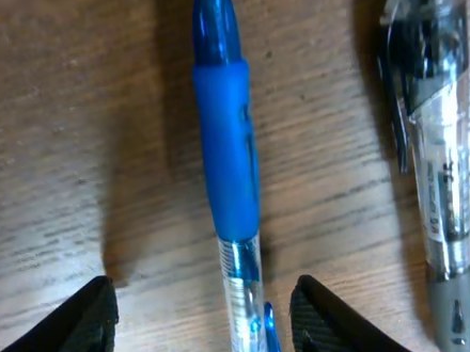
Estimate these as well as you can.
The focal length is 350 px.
Q1. A person faces the camera. To push the black pen @ x=435, y=161 toward the blue pen @ x=225, y=161, which way should they slide it, their left or right? Format: JSON
A1. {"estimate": "right"}

Q2. Keeping the blue pen @ x=225, y=161 visible while masking the black pen @ x=435, y=161, from which side of the image should a card slide in: left or right? Format: JSON
A2. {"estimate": "right"}

